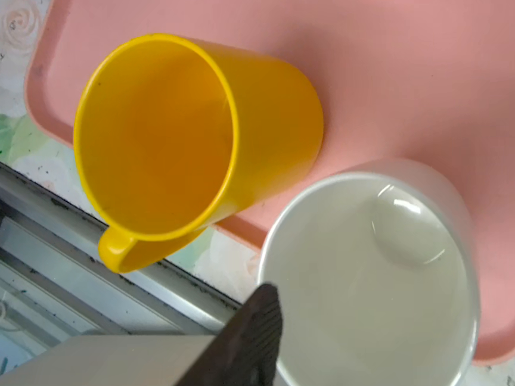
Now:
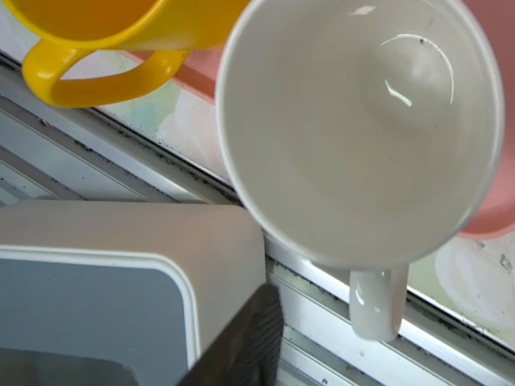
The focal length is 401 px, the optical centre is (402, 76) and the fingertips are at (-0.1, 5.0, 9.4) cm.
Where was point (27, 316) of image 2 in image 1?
out of view
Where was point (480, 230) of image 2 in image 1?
[487, 356]
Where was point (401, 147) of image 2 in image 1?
[409, 284]
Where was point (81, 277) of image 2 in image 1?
out of view
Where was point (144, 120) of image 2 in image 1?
[183, 257]
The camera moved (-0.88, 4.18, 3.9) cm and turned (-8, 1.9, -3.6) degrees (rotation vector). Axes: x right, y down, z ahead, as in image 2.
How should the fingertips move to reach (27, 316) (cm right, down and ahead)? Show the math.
In image 1: out of view, so can't triangulate
Depth by eye: about 18.5 cm
Right of the camera: about -17.4 cm
Down from the camera: about 10.3 cm
From the fingertips = (right, down, depth) - fingertips = (-17.4, 10.3, 18.5) - (-0.1, 5.0, 9.4) = (-17.3, 5.3, 9.1) cm
Between the fingers? no
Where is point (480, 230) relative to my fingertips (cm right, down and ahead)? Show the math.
In image 1: (487, 356)
Lens distortion: small, but non-square pixels can throw off triangulation
Depth by eye: about 19.9 cm
Right of the camera: about 3.9 cm
Down from the camera: about 7.1 cm
From the fingertips = (right, down, depth) - fingertips = (3.9, 7.1, 19.9) - (-0.1, 5.0, 9.4) = (4.0, 2.1, 10.5) cm
Between the fingers? no
